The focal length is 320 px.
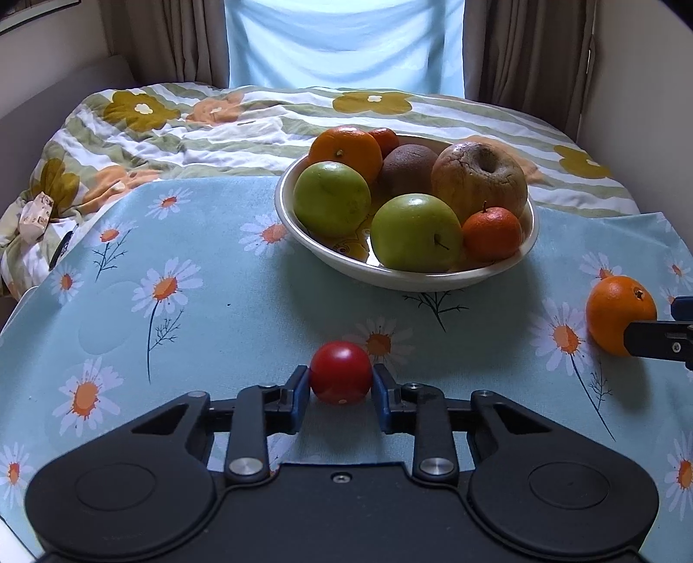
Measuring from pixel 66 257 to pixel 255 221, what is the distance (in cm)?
19.1

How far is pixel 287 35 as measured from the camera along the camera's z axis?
44.01 inches

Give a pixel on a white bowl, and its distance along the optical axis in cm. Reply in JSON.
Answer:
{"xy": [433, 279], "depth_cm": 16.8}

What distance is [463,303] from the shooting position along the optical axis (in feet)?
0.659

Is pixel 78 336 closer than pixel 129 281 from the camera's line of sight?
Yes

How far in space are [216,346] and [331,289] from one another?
0.082 metres

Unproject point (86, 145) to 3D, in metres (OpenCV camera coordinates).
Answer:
(-0.869, -0.529, 0.746)

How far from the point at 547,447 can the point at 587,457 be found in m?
0.012

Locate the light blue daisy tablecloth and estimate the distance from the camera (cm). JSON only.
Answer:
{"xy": [195, 312], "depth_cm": 20.5}

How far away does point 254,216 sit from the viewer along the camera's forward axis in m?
0.268

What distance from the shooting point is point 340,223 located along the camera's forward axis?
20.8 centimetres

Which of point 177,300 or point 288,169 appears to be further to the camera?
point 288,169

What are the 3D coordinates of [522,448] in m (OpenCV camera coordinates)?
(0.043, 0.035, 0.062)

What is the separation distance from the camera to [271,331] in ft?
0.637

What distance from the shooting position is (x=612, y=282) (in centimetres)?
16.0

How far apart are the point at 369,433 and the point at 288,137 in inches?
33.47

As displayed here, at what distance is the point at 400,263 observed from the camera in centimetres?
17.8

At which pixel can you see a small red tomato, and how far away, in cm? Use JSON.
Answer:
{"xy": [340, 372], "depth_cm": 14.1}

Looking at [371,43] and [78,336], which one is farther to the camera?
[371,43]

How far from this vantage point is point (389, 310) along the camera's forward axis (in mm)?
200
